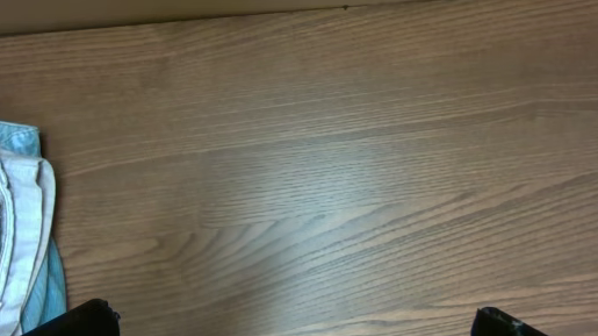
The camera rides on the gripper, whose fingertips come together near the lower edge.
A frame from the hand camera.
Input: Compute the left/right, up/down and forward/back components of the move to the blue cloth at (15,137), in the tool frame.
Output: left 27.6 cm, down 4.7 cm, forward 28.2 cm
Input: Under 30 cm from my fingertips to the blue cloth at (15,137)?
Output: no
